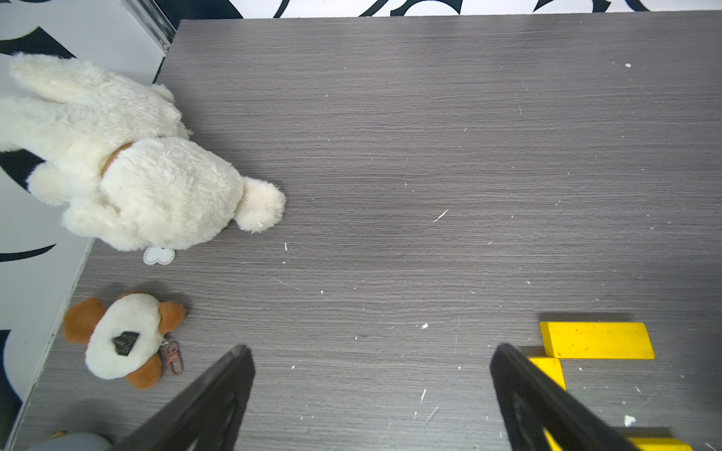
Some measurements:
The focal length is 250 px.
Input: lateral offset of the bright yellow bar at <572, 340> from the gripper fingers? I need it in metres. Roughly is fine. Positive means left.
Output: -0.20
Input: quick check: the white plush toy at <149, 190> left or right of the tool tip
Output: left
Input: Compute the distance along the gripper's forward axis from the finger tips to the bright yellow bar at <572, 340>. I need it in metres. Roughly is fine.
Output: 0.10
Input: how far forward must the claw go to be level with the white plush toy at <149, 190>
I need it in metres. Roughly is fine.
Output: 0.15
